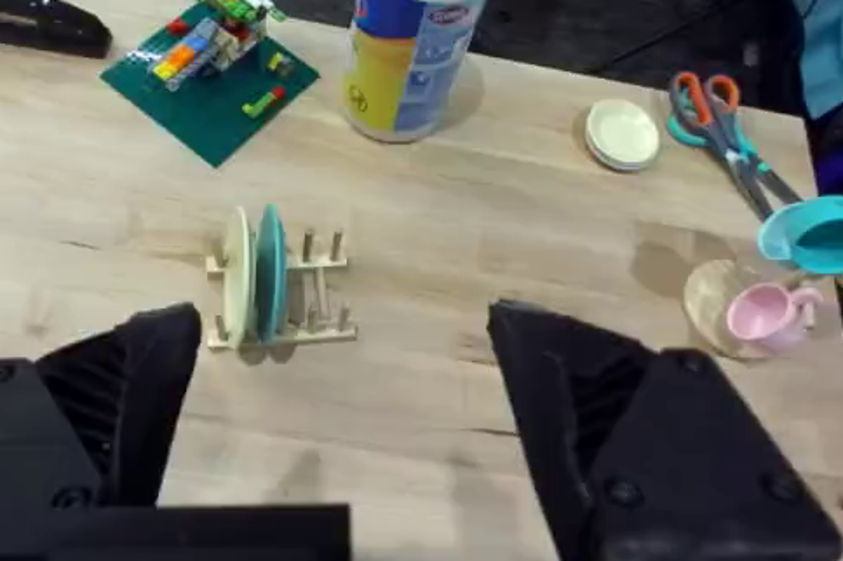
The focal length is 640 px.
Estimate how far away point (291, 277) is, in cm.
58.1
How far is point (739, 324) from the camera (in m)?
0.567
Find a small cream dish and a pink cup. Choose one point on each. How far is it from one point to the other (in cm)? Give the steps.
Small cream dish: at (622, 136), depth ≈ 67.1 cm
Pink cup: at (760, 312), depth ≈ 56.7 cm
Gap in the image plane ≈ 19.5 cm
Depth gap = 67.1 - 56.7 = 10.4 cm
Distance = √(gap in the image plane² + depth gap²) = √(19.5² + 10.4²) = 22.1 cm
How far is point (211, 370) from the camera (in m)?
0.541
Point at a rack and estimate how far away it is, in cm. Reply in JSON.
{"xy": [319, 298], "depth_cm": 57.4}
